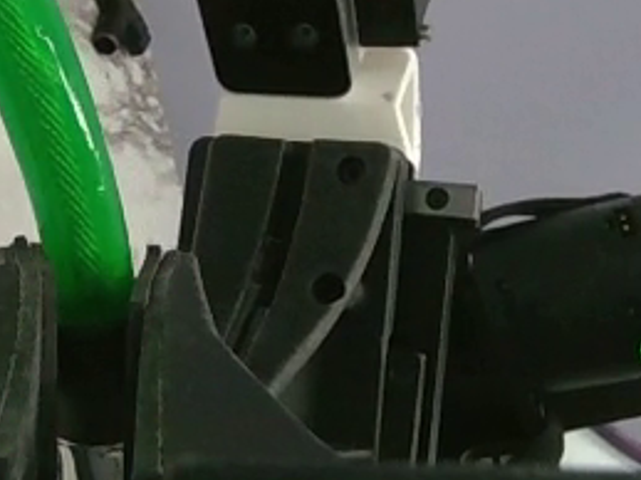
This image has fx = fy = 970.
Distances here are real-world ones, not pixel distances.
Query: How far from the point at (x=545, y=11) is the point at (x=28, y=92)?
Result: 0.719 metres.
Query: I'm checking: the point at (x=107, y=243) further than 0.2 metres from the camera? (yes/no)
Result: No.
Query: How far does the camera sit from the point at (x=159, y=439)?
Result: 0.079 metres.
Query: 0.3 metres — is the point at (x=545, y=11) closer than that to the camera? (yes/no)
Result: No.
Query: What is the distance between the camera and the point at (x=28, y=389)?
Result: 0.089 metres.
